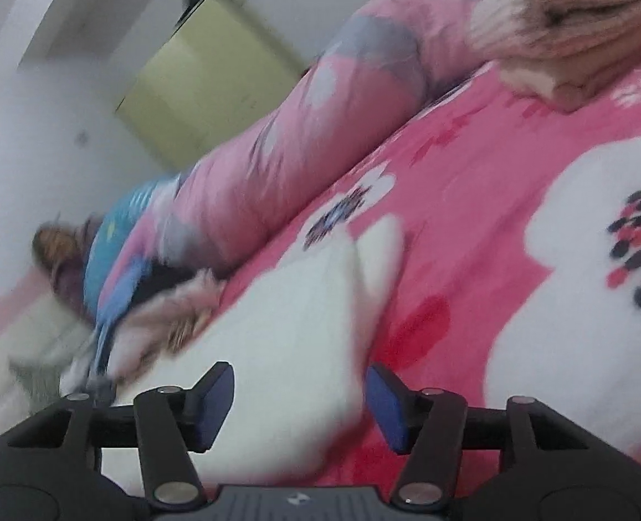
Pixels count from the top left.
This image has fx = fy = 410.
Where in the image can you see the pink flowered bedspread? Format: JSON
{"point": [485, 243]}
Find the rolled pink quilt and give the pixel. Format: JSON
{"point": [291, 148]}
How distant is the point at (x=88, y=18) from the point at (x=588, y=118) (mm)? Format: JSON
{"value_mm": 3550}
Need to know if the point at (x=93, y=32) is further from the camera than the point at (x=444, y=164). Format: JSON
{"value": true}
